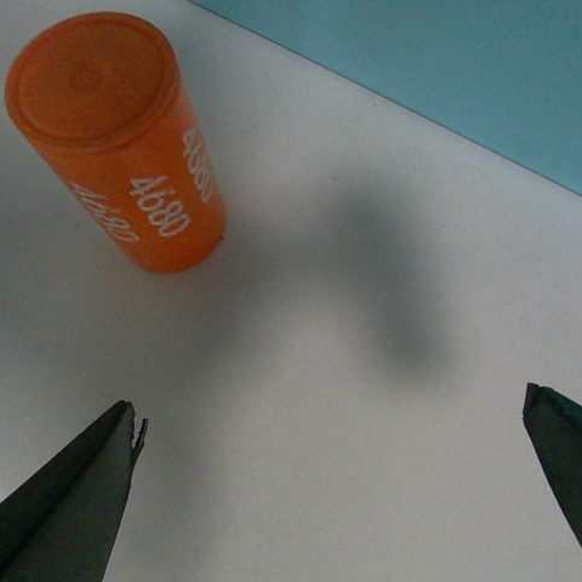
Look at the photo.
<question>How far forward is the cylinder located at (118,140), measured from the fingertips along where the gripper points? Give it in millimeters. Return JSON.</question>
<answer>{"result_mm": 46}</answer>
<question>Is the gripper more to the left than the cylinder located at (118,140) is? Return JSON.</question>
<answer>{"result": false}</answer>
